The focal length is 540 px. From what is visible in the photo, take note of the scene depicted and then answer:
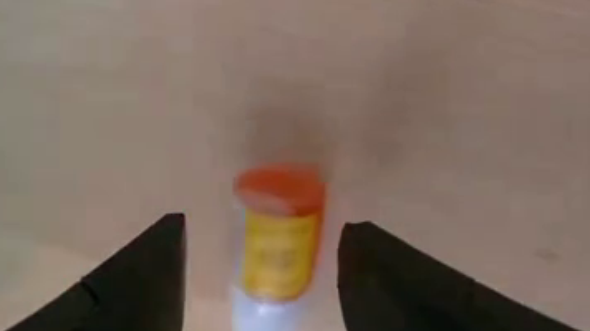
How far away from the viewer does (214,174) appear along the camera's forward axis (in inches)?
4.76

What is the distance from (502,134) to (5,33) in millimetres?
105

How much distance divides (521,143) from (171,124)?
70 mm

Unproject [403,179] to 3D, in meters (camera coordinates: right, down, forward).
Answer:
(0.022, 0.003, 0.115)

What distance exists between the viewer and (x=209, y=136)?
0.382ft

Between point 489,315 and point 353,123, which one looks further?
point 353,123

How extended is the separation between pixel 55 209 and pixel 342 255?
7.6cm

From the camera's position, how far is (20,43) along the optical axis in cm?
11.2

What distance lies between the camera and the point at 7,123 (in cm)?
12.2

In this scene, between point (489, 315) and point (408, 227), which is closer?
point (489, 315)

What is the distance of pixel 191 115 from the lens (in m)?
0.115

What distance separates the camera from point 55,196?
0.428ft

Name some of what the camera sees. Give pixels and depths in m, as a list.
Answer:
- small orange-capped bottle (272,254): 0.111 m

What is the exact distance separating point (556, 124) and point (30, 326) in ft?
0.309

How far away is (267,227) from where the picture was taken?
10.8 cm

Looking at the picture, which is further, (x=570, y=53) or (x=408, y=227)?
(x=408, y=227)

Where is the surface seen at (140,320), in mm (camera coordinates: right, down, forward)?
(-19, 19, 64)

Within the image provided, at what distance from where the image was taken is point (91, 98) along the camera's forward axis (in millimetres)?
116
